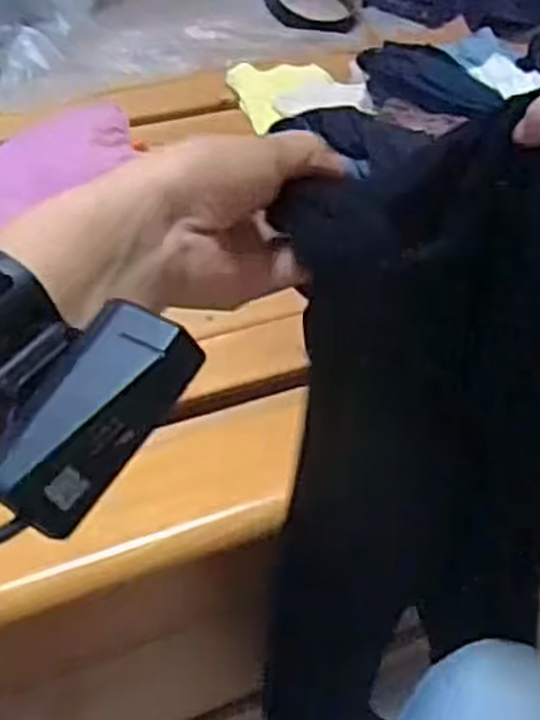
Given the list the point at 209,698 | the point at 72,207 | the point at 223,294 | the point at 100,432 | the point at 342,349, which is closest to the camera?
the point at 100,432

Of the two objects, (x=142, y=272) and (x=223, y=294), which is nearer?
(x=142, y=272)

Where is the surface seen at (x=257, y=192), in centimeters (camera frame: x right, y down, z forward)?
(-0.5, -6.5, 32.6)

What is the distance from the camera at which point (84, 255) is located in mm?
286

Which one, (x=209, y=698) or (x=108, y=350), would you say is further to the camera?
(x=209, y=698)

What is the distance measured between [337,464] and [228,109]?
62.1 cm

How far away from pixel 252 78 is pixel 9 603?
0.862 metres

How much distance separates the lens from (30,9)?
1.223 meters

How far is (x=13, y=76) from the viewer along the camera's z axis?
3.984ft

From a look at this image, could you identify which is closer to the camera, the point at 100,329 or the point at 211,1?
the point at 100,329

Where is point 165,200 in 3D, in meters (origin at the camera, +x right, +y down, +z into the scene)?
(-0.036, -0.056, 0.296)

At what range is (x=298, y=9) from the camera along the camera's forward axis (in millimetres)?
1333

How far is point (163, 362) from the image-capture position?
25.4cm

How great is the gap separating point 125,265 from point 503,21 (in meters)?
1.227

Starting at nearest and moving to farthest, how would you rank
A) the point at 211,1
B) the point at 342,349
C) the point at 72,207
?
the point at 72,207, the point at 342,349, the point at 211,1

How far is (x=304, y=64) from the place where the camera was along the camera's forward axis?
1.250 meters

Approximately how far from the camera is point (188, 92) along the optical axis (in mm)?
1202

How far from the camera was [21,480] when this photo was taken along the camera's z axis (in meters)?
0.236

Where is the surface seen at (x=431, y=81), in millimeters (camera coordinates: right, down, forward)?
(206, -353, 1044)

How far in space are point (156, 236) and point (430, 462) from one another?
20.07 inches

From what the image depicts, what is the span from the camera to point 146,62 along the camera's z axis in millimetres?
1244

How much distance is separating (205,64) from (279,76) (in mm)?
115

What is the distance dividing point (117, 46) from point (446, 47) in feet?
1.578
